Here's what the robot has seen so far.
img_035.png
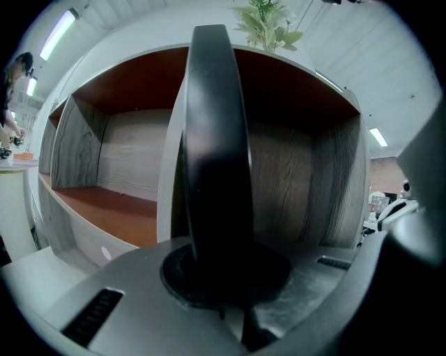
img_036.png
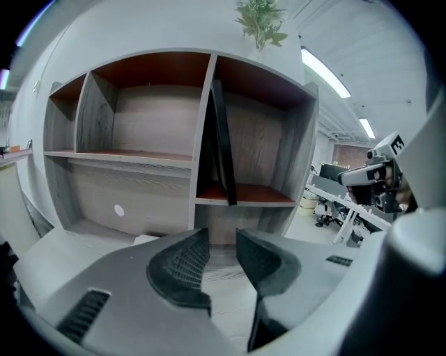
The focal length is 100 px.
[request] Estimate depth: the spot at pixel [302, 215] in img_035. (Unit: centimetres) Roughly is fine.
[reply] 21
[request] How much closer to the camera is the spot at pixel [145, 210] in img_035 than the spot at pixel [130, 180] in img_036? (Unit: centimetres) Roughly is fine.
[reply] 14
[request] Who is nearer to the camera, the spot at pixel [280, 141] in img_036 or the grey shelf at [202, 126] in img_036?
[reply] grey shelf at [202, 126] in img_036
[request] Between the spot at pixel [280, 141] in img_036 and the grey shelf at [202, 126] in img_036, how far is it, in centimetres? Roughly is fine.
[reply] 28
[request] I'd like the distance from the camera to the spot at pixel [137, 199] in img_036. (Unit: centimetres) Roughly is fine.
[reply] 31
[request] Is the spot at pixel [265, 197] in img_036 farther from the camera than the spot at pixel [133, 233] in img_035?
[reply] Yes.
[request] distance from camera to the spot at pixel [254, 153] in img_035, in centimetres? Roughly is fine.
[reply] 20
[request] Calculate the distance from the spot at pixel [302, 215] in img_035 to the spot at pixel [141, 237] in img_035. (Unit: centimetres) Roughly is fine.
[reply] 30
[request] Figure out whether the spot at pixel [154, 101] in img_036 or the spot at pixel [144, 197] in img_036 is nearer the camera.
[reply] spot at pixel [154, 101] in img_036
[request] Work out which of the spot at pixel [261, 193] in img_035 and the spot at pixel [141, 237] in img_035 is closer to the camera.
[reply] spot at pixel [141, 237] in img_035
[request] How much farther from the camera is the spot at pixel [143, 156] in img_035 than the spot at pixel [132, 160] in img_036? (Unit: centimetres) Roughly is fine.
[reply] 4
